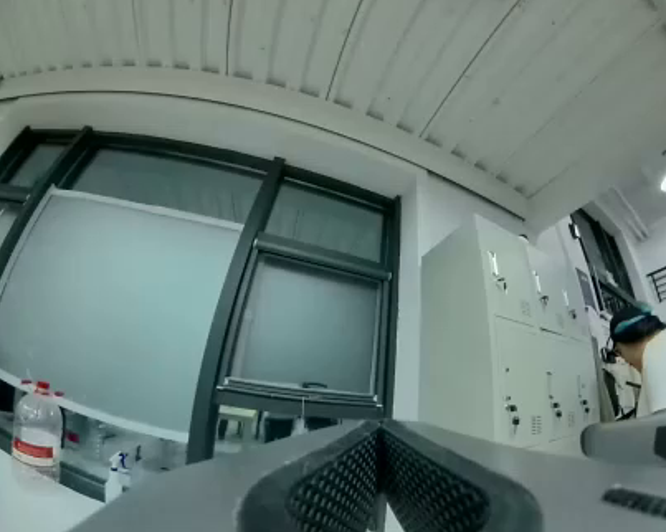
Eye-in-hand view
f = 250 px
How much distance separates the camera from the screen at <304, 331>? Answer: 1.34 metres
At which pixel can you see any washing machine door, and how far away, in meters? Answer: I can't spot any washing machine door.
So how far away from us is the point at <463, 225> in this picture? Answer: 0.97 metres
